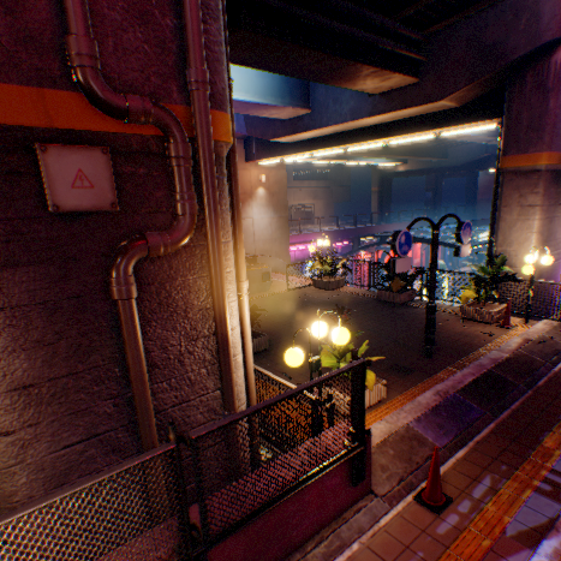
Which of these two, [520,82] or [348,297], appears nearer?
[520,82]

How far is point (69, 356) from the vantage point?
4.01 meters

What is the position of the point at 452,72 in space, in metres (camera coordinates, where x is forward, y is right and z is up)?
(12.71, 5.52, 6.60)

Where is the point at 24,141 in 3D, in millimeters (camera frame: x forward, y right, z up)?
(3607, -2252, 1211)

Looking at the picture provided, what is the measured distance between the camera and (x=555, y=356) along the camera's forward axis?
30.3 feet

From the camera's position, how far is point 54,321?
3900mm

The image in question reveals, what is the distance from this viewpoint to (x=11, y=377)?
372 cm

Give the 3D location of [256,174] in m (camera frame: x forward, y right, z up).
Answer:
(25.56, -1.51, 6.71)

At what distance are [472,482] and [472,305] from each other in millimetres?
7787

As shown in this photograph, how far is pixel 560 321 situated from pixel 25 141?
13.2 metres

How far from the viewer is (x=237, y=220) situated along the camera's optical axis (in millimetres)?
5570

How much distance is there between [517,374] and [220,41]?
8.50 m

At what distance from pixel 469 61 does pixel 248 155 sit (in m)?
14.6

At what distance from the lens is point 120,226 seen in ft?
13.8

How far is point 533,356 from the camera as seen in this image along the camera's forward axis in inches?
359

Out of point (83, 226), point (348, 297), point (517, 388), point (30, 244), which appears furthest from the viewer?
point (348, 297)

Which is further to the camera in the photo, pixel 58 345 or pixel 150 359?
pixel 150 359

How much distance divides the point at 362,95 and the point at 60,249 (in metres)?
14.6

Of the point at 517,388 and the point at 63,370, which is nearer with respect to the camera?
the point at 63,370

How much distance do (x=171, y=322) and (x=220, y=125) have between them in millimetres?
2412

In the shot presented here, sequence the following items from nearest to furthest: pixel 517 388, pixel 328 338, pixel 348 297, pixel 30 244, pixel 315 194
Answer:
pixel 30 244
pixel 517 388
pixel 328 338
pixel 348 297
pixel 315 194

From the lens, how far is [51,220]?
3.80 m

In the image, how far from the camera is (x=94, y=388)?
4.19m
